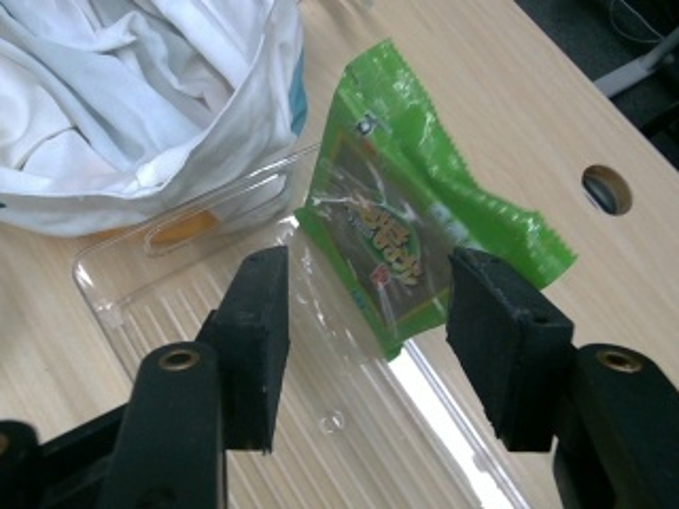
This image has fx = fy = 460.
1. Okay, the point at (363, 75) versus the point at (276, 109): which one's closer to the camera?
point at (363, 75)
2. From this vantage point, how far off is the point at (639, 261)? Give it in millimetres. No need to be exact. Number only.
377
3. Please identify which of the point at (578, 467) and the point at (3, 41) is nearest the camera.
point at (578, 467)
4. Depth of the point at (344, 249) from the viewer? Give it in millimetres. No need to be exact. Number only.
266
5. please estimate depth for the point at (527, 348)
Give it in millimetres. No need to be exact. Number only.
72
